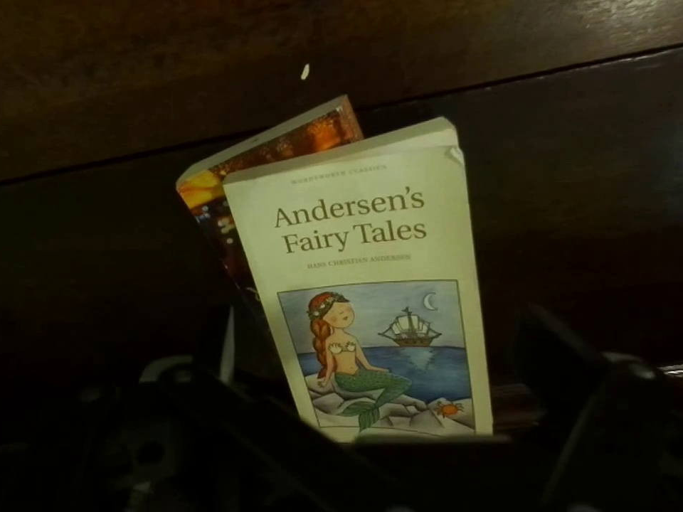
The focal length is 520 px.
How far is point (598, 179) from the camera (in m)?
0.317
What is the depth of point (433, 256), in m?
0.278
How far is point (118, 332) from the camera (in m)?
0.395
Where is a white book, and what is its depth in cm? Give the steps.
Location: (352, 219)
Endpoints: (269, 327), (476, 272)
Size in the image = sqrt((476 - 269)^2 + (327 - 272)^2) = 214 px
Real size ≈ 12.5 cm
Distance from the camera = focal length * real size / size in the image = 520 * 12.5 / 214 = 30.4 cm
